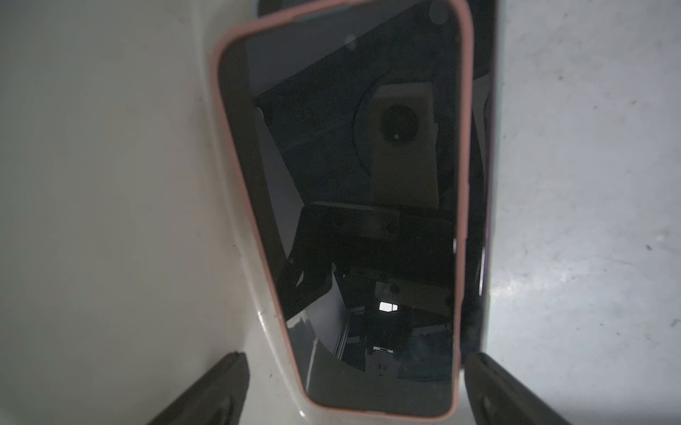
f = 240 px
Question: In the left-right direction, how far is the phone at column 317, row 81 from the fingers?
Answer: Best guess: 0.009 meters to the left.

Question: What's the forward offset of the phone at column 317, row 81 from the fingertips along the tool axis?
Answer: Close to 0.023 meters.

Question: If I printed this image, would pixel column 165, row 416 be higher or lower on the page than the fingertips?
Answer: Pixel column 165, row 416 is lower in the image.

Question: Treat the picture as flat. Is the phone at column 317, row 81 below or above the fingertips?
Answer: In the picture, the phone at column 317, row 81 is above the fingertips.

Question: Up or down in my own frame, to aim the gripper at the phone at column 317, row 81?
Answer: You'd move up.

